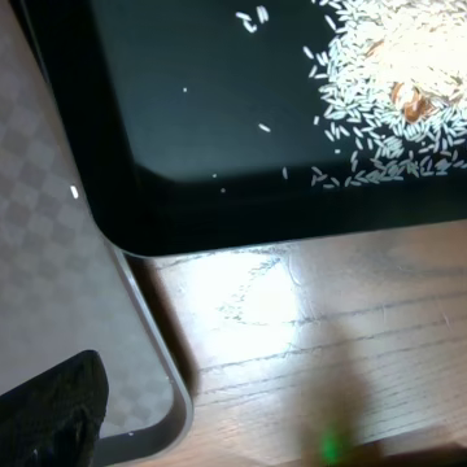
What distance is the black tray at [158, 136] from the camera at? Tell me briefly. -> Around 21 cm.
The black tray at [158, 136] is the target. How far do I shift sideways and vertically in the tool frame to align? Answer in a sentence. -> Shift 7 cm left and 3 cm up.
